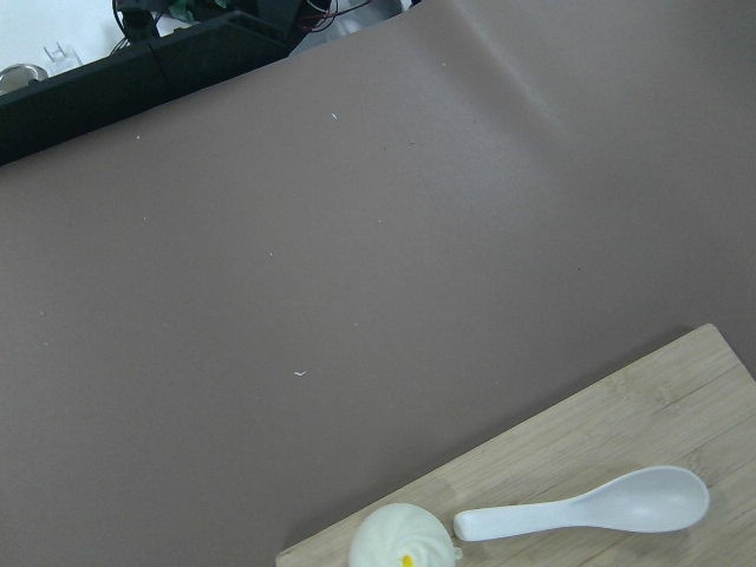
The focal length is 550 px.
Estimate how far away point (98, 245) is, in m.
0.411
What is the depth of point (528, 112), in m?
0.465
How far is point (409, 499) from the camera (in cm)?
33.6
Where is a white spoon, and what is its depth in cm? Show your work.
Location: (655, 499)
Opposite edges: (455, 517), (708, 494)
Size in pixels = √((708 − 455)² + (517 − 494)²) = 254 px
Actual size ≈ 15.1 cm
Distance from the camera = focal length × actual size / size in pixels = 550 × 15.1 / 254 = 32.7 cm
